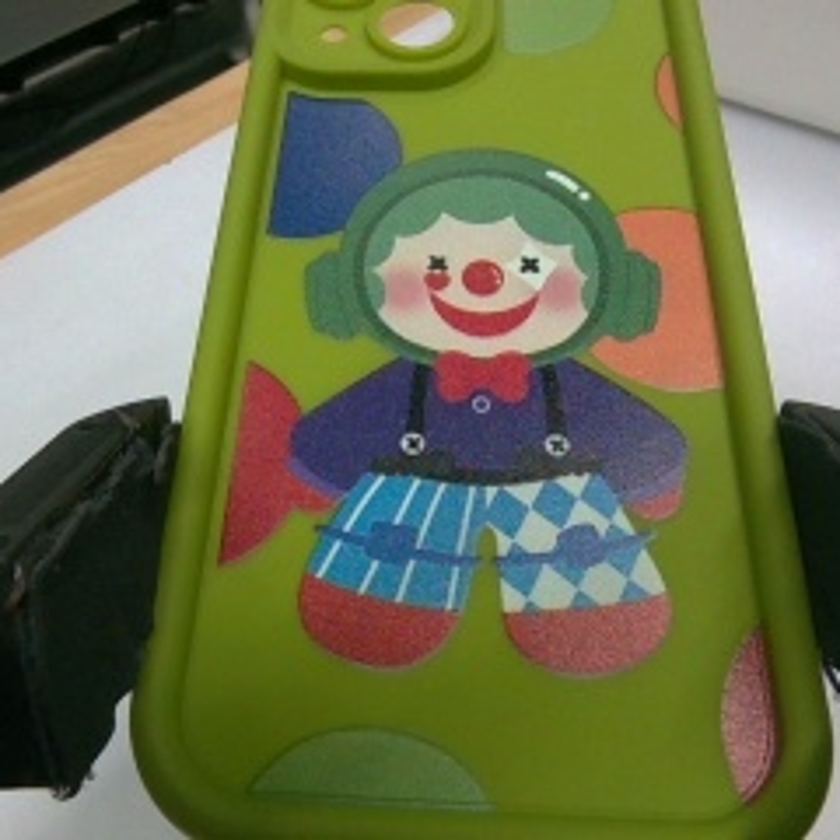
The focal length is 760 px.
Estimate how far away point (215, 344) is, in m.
0.094
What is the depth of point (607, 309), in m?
0.095
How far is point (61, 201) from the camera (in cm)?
40.4
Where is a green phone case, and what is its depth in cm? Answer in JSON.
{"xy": [484, 645], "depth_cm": 8.0}
